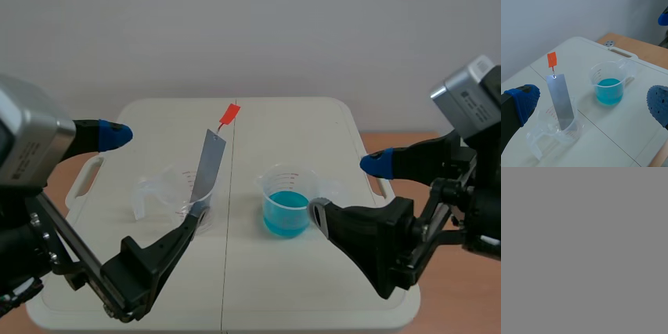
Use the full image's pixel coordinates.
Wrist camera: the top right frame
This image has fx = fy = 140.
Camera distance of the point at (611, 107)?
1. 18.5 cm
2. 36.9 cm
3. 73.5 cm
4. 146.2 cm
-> 2. 36.9 cm
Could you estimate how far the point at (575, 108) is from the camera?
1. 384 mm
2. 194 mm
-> 1. 384 mm
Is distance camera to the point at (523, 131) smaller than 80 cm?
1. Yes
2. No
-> 1. Yes
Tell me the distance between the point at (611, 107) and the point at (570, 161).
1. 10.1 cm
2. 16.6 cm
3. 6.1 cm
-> 2. 16.6 cm
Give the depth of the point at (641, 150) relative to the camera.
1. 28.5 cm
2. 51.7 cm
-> 1. 28.5 cm
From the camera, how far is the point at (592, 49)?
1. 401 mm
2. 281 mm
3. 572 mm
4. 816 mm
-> 3. 572 mm
